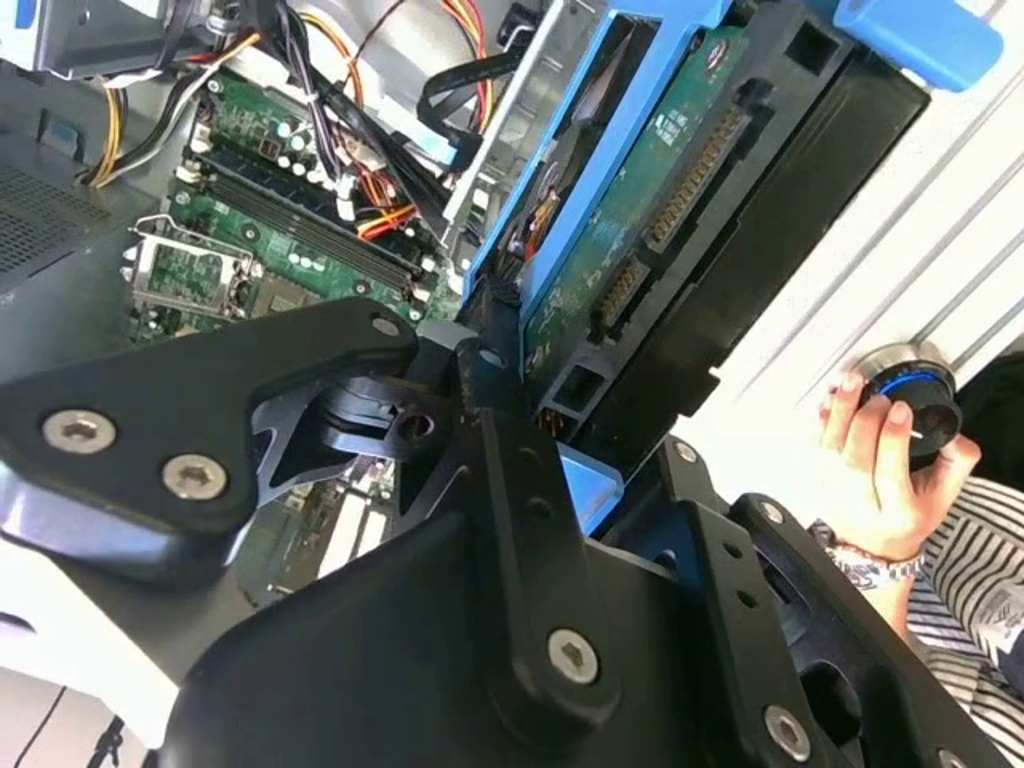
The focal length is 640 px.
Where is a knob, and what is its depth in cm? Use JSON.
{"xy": [912, 375], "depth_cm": 42.7}
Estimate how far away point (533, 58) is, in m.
0.222
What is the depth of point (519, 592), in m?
0.067
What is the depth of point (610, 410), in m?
0.120
